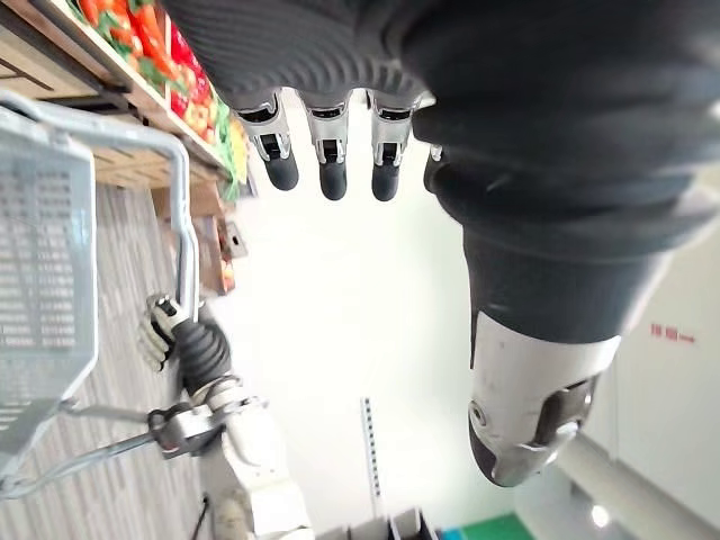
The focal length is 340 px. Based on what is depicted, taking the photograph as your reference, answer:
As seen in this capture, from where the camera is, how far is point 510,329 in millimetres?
100

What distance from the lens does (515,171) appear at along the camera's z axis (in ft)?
0.208

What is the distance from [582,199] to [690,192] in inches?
0.79

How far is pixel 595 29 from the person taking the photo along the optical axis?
0.046 meters

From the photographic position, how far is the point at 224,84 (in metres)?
0.086

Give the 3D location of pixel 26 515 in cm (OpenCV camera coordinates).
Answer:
(-93.2, 63.8, 89.2)

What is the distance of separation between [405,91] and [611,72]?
5.7 centimetres

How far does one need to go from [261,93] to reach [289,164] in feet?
0.261

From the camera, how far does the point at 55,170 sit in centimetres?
40.2

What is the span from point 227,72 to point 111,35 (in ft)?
1.985

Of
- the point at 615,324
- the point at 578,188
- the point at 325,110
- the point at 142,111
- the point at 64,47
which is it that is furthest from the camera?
the point at 142,111

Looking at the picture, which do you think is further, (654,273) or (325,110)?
(325,110)

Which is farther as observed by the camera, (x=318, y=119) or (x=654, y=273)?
(x=318, y=119)

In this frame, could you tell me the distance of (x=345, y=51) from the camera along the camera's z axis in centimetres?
7.0

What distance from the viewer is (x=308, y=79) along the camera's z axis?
0.081 m

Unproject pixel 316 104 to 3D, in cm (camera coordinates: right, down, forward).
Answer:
(-1.8, -6.0, 11.6)

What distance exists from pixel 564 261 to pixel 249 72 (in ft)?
0.268

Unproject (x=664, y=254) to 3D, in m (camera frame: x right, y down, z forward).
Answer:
(0.058, -0.005, 0.067)

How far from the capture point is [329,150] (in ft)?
0.570

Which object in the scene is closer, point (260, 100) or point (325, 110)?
point (260, 100)

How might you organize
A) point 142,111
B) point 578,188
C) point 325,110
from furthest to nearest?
point 142,111
point 325,110
point 578,188

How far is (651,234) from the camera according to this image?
6.3cm
